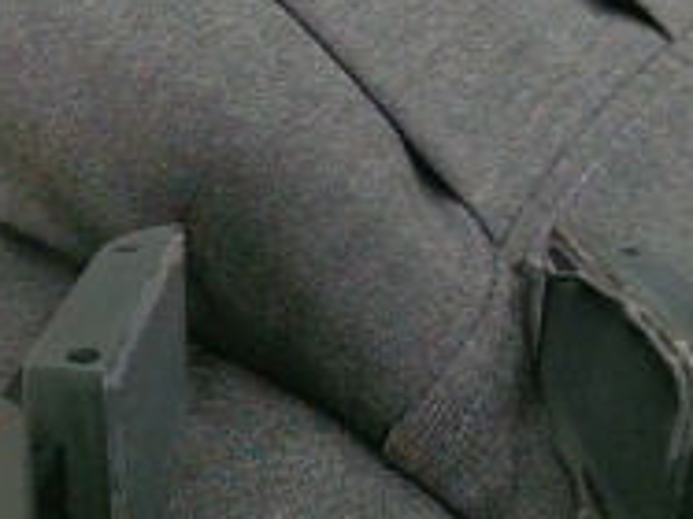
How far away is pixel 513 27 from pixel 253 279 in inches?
3.38

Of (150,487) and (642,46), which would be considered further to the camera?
(642,46)

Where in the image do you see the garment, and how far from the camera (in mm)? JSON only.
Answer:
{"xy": [257, 46], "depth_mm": 133}

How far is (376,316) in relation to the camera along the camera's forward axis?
0.11m

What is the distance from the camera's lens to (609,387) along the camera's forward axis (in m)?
0.09

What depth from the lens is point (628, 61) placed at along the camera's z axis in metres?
0.17

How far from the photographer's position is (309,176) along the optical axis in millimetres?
119

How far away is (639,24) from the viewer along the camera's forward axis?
0.590 ft

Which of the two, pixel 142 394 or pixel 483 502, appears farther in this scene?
pixel 483 502

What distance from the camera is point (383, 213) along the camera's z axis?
12.1cm

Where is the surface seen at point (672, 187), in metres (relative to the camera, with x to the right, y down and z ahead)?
(0.064, -0.014, 0.163)

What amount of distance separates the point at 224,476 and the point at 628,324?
5.1 centimetres

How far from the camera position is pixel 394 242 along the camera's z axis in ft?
0.39

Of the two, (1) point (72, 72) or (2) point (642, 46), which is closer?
(1) point (72, 72)

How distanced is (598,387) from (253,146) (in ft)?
0.19

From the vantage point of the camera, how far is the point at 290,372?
0.385 ft

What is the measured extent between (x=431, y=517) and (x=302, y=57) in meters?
0.08

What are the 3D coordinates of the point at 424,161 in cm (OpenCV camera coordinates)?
(1.3, -1.6, 13.5)
